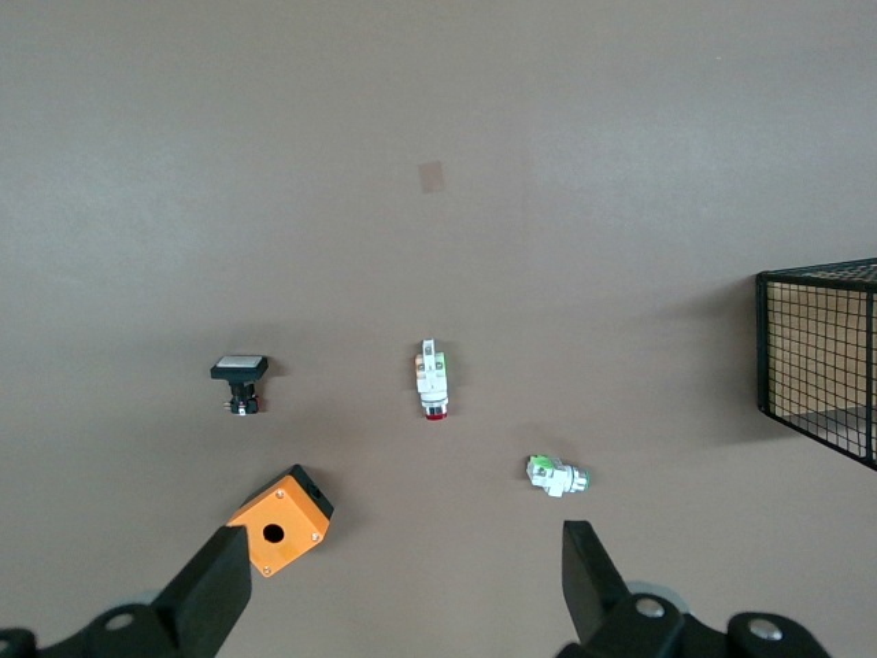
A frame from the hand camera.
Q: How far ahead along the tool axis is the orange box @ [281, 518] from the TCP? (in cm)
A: I'd say 36.0 cm.
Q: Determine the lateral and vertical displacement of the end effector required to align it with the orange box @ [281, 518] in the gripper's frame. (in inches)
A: Move the gripper 6.1 in to the left and 6.2 in down.
